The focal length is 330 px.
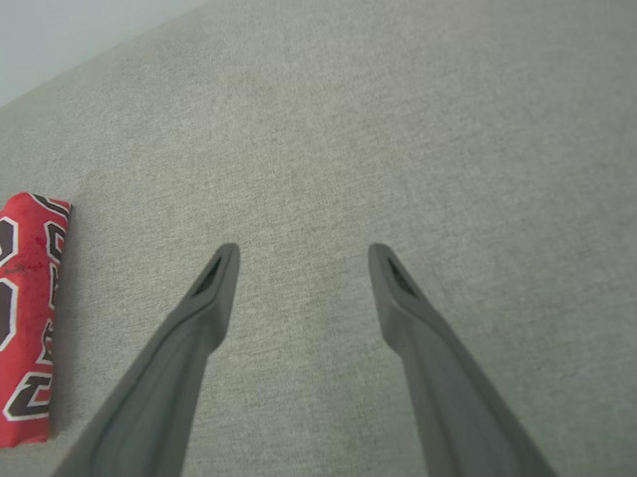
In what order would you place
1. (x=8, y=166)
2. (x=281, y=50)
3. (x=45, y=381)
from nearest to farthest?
(x=45, y=381) < (x=281, y=50) < (x=8, y=166)

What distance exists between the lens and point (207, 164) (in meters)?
0.211

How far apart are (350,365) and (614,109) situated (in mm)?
183

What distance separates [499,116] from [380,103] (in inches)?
2.58

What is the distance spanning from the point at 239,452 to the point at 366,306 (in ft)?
0.299

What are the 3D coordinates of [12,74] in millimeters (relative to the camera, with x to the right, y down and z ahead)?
(-537, -289, 509)

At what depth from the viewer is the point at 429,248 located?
160mm

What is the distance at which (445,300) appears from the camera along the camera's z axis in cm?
15.0

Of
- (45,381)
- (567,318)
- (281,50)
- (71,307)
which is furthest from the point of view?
(281,50)

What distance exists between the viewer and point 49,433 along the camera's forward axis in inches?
6.78

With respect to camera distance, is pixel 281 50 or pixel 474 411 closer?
pixel 474 411

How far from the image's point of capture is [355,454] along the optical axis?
13.9 cm

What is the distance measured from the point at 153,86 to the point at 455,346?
310mm

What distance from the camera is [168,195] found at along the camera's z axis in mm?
208

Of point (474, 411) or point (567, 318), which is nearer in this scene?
point (474, 411)

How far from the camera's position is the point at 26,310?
0.166m

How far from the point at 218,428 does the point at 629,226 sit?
0.687 ft

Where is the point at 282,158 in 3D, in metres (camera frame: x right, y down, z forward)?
(-0.022, -0.050, 0.198)

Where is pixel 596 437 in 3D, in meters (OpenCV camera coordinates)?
(0.105, 0.076, 0.123)

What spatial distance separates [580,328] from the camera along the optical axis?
13.6 centimetres

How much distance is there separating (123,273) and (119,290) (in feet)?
0.034

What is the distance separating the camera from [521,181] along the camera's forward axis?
0.161 meters
